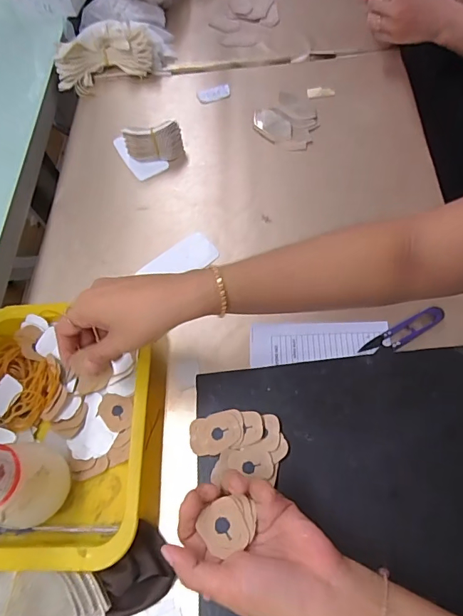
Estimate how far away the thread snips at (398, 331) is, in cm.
45.9
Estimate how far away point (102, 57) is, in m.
0.68
